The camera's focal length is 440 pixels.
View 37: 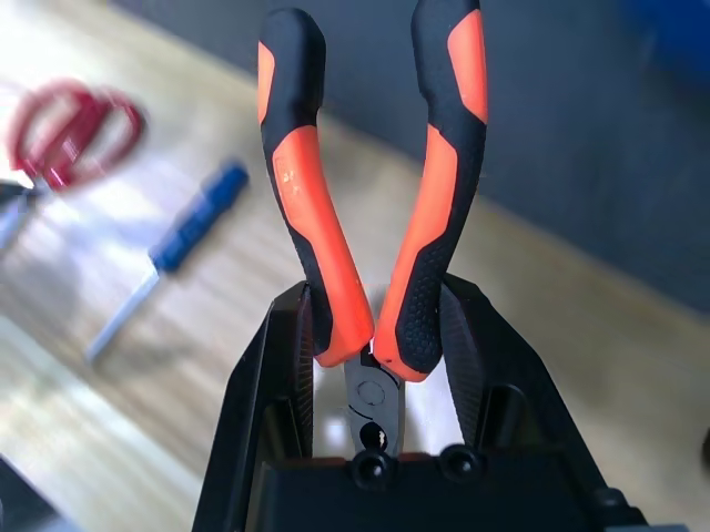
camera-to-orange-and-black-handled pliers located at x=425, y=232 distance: 4.4in
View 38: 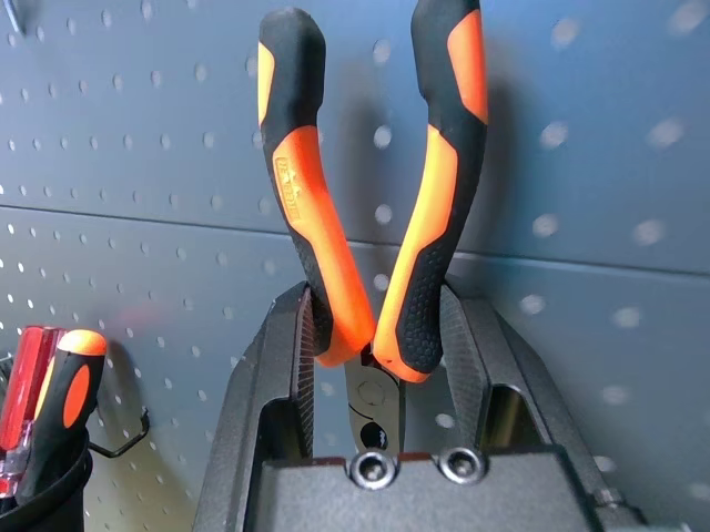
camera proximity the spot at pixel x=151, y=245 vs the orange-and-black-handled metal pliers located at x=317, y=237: the orange-and-black-handled metal pliers located at x=317, y=237
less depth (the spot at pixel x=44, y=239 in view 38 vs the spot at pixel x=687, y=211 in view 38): the spot at pixel x=687, y=211 in view 38
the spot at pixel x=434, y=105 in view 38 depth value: 3.8in
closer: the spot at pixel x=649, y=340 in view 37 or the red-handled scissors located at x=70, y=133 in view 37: the spot at pixel x=649, y=340 in view 37
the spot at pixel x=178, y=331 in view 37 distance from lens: 10.5in
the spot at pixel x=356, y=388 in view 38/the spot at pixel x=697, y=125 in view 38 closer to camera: the spot at pixel x=697, y=125 in view 38
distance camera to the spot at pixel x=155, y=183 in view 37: 12.1in
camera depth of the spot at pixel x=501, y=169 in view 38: 5.1in
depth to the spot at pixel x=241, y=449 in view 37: 2.7in
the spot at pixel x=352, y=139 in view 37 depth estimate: 12.7in
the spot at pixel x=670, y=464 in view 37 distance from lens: 9.5in
